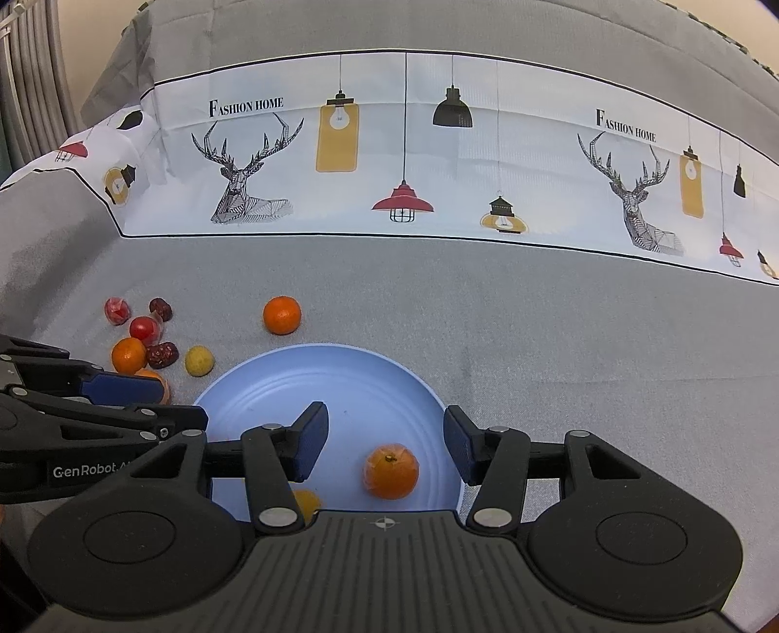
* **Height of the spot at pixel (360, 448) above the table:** 0cm
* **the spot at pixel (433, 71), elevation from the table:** 18cm
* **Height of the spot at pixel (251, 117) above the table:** 12cm
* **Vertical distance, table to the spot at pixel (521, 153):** 8cm
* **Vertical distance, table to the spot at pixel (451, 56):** 21cm
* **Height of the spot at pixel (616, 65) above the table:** 25cm
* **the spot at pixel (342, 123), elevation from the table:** 10cm
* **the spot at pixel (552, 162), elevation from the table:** 7cm
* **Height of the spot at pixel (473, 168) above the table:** 5cm
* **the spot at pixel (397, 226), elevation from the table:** 0cm
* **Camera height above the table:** 24cm
